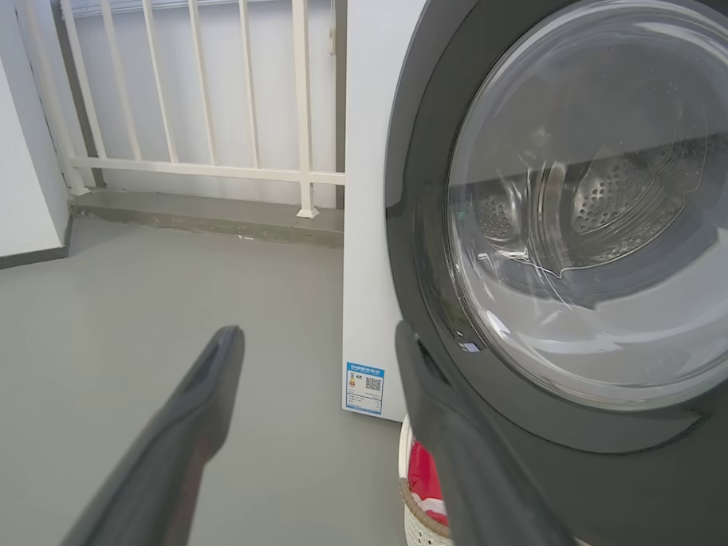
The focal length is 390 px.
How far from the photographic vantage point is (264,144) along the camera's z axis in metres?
1.294

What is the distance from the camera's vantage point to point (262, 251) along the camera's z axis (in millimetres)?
1197

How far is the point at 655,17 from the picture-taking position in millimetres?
365

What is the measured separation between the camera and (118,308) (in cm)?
88.8

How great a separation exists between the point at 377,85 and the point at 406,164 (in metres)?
0.094

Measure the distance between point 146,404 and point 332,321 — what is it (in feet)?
1.337

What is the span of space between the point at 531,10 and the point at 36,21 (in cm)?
142.6

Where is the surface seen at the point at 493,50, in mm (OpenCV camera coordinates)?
(126, -218, 391)

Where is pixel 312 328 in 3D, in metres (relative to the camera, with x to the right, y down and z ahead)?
(-0.116, 0.125, 0.880)

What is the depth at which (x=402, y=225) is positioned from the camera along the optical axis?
1.620 feet

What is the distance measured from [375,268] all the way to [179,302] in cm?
59.9

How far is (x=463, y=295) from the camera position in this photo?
1.729 feet

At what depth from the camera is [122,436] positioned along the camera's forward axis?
1.965ft

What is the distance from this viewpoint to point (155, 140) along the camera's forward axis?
1.346 m

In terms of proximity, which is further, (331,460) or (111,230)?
(111,230)

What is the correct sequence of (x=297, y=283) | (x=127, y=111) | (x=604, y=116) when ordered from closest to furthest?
(x=604, y=116)
(x=297, y=283)
(x=127, y=111)

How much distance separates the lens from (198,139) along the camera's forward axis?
1.328m

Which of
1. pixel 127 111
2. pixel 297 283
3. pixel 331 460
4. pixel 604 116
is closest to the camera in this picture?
pixel 604 116

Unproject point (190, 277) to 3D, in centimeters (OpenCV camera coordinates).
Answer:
(-47.2, 1.4, 103.6)

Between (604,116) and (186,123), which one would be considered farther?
(186,123)

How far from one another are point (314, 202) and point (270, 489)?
96.3 centimetres

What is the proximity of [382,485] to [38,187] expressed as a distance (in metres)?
1.169

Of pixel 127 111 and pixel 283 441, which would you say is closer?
pixel 283 441
